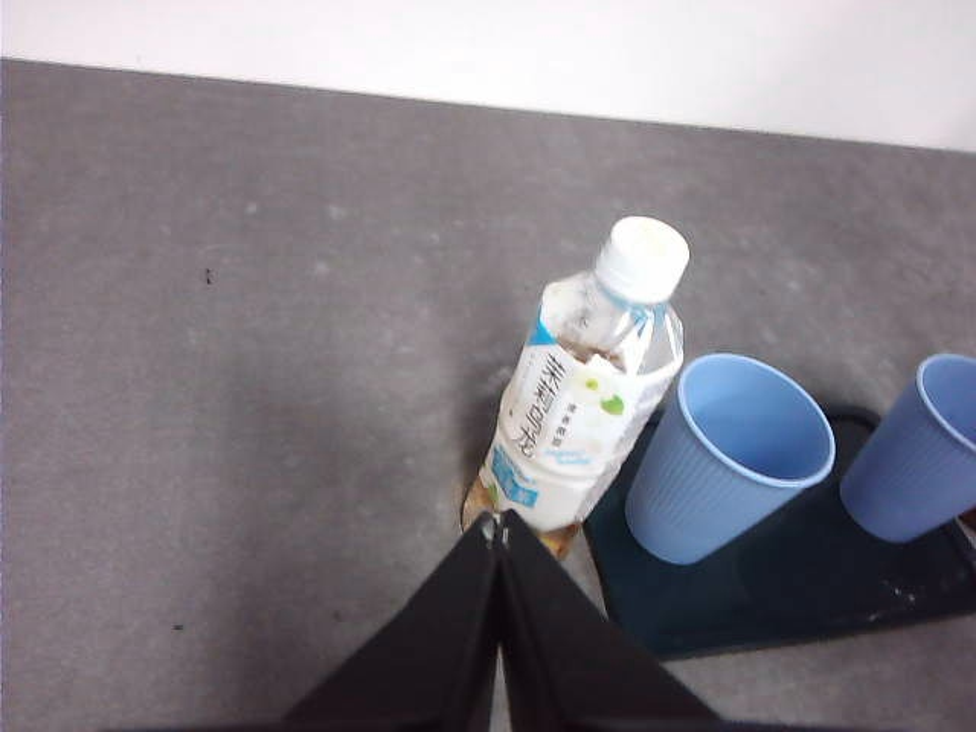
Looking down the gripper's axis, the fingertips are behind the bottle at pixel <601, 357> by 0.142 metres.
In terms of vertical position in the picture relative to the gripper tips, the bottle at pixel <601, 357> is further up.
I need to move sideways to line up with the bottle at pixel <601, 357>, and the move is 0.038 metres to the right.
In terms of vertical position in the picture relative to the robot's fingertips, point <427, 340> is further up.
